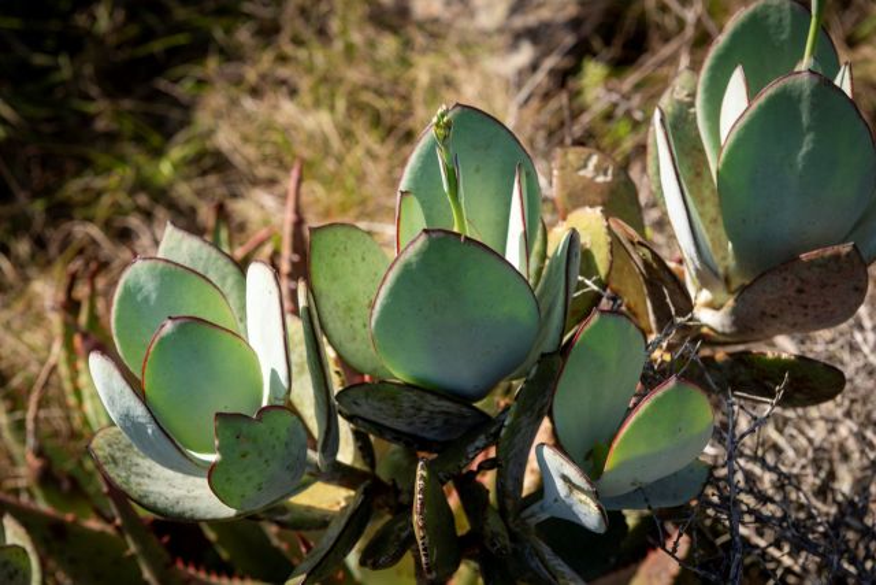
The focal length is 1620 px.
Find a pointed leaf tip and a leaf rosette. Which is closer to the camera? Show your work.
Pointed leaf tip: at (734, 102), depth ~ 60.6 cm
Leaf rosette: at (449, 273), depth ~ 53.3 cm
Comparison: 53.3 < 60.6
Answer: leaf rosette
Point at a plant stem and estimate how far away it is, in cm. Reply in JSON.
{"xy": [449, 169], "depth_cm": 54.5}
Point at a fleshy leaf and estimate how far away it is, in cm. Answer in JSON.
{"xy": [690, 165], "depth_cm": 63.8}
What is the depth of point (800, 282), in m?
0.582
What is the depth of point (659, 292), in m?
0.634
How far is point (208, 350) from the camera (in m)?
0.553
